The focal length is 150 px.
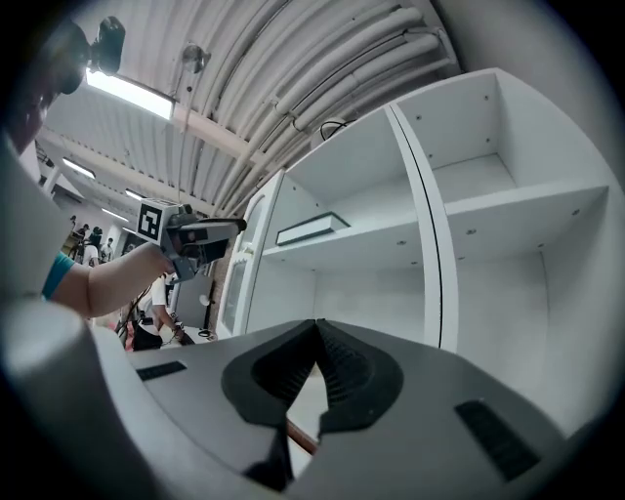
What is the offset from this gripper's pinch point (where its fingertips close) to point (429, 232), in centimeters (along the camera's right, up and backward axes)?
(13.3, 7.1, -3.2)

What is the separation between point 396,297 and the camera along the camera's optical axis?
34.3 cm

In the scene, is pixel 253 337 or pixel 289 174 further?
pixel 289 174

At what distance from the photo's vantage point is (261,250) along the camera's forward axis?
415 mm

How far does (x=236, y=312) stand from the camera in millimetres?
374

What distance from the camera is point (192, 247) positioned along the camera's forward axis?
21.4cm

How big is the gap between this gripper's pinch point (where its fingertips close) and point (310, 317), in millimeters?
432

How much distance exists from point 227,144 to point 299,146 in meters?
0.85

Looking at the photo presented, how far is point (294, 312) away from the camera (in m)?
0.46

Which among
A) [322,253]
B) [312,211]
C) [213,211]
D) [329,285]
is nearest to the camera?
[322,253]

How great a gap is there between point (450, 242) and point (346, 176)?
446 mm

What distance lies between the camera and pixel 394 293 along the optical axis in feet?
1.15

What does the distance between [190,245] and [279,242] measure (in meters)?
0.19

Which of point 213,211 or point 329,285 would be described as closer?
point 329,285

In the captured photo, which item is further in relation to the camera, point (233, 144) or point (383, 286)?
point (233, 144)

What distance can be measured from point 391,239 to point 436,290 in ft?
0.34

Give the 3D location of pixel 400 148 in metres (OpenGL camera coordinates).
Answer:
(0.139, 0.162, -0.192)

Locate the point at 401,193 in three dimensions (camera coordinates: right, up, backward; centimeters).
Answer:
(28.0, 17.8, -41.8)

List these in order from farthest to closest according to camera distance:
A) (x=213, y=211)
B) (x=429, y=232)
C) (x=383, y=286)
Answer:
(x=213, y=211) → (x=383, y=286) → (x=429, y=232)

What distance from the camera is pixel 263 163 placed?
120.8cm

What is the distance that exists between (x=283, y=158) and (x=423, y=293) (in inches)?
53.39

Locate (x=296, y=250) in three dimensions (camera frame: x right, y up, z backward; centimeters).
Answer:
(-3.9, -0.3, -31.8)

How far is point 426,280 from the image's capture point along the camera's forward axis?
0.13m

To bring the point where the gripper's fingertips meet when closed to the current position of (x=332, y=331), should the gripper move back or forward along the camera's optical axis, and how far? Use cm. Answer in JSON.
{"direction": "back", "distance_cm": 2.0}

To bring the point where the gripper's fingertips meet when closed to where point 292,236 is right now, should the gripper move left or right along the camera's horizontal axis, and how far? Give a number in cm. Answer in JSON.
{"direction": "left", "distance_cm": 4.1}

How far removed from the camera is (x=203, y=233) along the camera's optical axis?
204mm

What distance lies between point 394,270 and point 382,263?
2.96 inches
